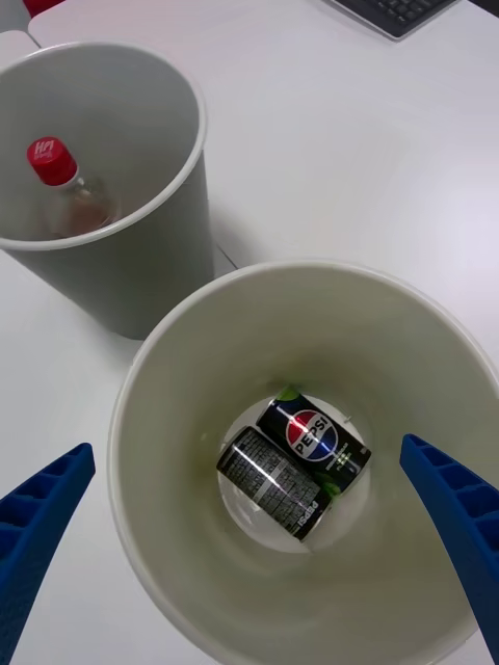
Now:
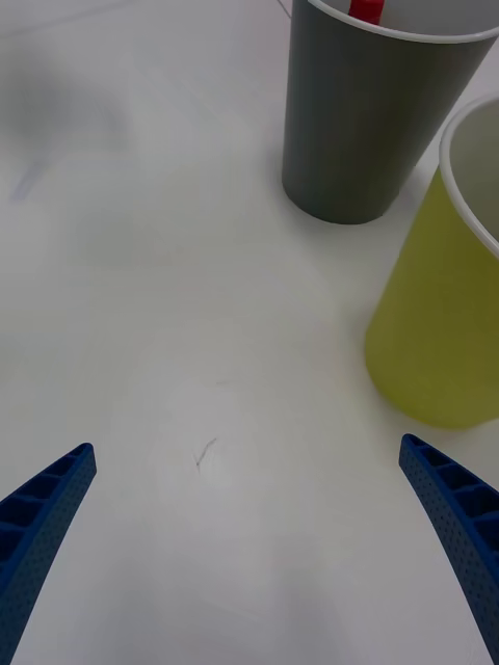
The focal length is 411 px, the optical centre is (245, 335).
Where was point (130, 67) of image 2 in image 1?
out of view
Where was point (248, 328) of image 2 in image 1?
[97, 514]
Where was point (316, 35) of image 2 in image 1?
out of view
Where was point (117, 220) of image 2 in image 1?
out of view
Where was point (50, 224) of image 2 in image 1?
out of view
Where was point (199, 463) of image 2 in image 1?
out of view
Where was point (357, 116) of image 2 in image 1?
[94, 289]
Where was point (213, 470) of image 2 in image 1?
out of view
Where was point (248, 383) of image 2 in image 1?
[111, 581]
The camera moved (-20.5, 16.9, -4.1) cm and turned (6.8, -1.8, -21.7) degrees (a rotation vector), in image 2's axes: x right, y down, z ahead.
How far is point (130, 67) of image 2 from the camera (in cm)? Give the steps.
Same point in image 1: out of view, so can't triangulate
Estimated depth ≈ 65.0 cm
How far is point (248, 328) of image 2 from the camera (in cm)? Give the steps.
Same point in image 1: (97, 514)
Lens distortion: small
Corrected for the turn = (97, 514) rotated by (-6.8, 1.8, 21.7) degrees = (37, 502)
Shift in x = 37 - 248 = -211 px
Pixels from centre = 37 - 245 = -208 px
Depth = (focal length · move right - pixels from centre · move ahead) / shift = (411 · (-20.5) - (-208) · (-4.1)) / (-211) = (-8425.5 - 852.8) / (-211) = -9278.3 / (-211) = 44.0 cm
